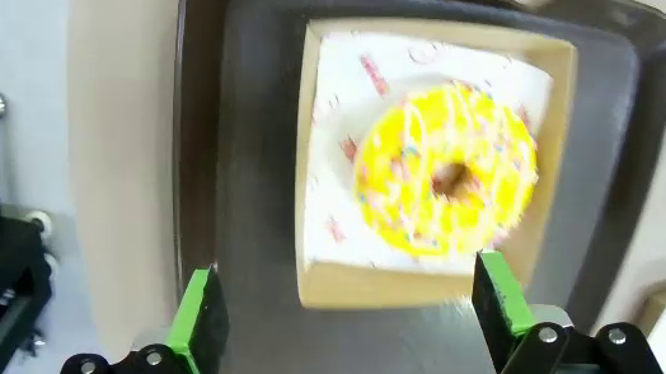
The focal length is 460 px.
Q1. Starting from the centre of the picture, which direction leads toward the yellow donut, left or right?
A1. right

Q2. If arms enter from the left and right edges of the photo and the nearer arm always does the grasp, should the left arm take the yellow donut?
A2. no

